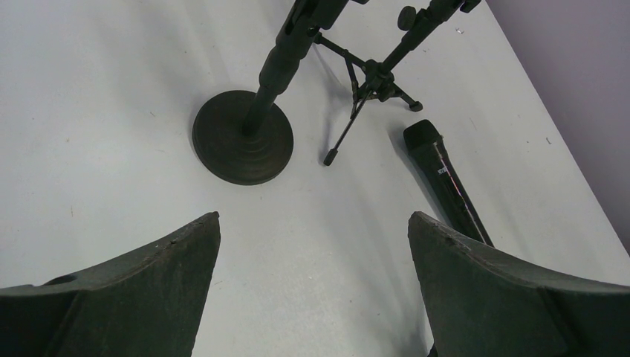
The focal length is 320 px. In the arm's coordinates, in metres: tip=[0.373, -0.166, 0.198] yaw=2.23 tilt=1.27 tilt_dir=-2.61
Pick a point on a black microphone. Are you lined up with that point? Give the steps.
Black microphone: pixel (423, 137)
Going straight down, the gripper lands at: (239, 264)
Offset right in the image ≈ 0.217 m
Offset up in the image ≈ 0.167 m
Image right, in the arm's axes = (cos(yaw), sin(yaw)) = (cos(2.23), sin(2.23)) = (-0.612, 0.790)
Image up, in the arm's axes = (-sin(yaw), cos(yaw)) = (-0.790, -0.612)
Move = offset right * image right + offset up * image up = 0.217 * (-0.612, 0.790) + 0.167 * (-0.790, -0.612) = (-0.265, 0.069) m
New position = tip + move = (0.373, -0.166) + (-0.265, 0.069) = (0.108, -0.097) m
Distance to move = sqrt((-0.265)^2 + 0.069^2) = 0.274 m
Lined up (within 0.02 m)? 0.274 >= 0.02, so no
